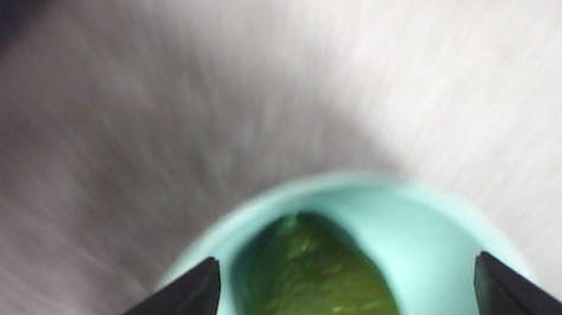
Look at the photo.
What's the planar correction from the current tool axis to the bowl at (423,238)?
right 2.4 centimeters / down 2.4 centimeters

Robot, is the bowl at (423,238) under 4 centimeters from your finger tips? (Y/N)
N

